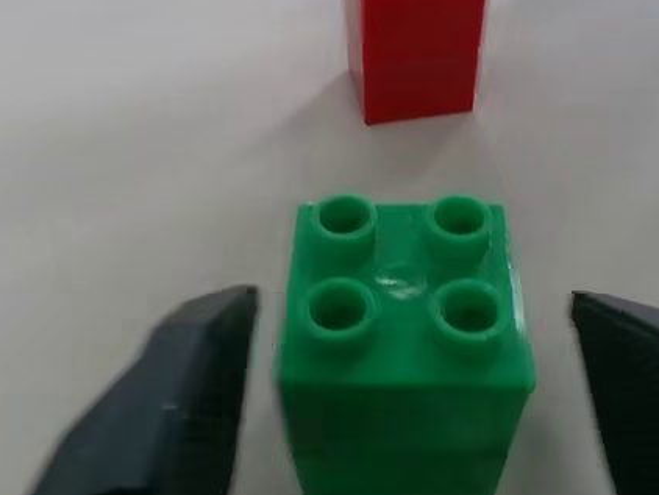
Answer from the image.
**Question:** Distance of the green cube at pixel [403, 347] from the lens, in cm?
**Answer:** 8.0

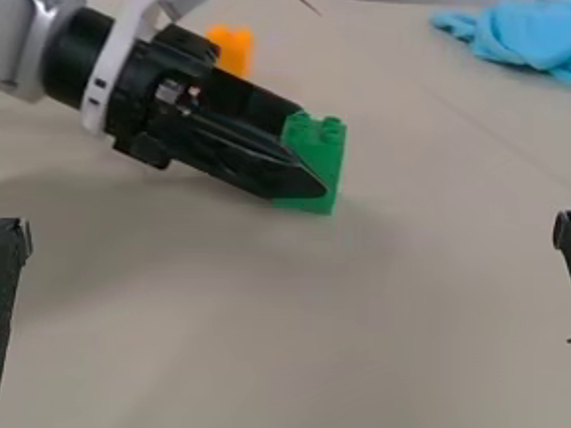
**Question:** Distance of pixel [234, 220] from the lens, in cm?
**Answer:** 36.4

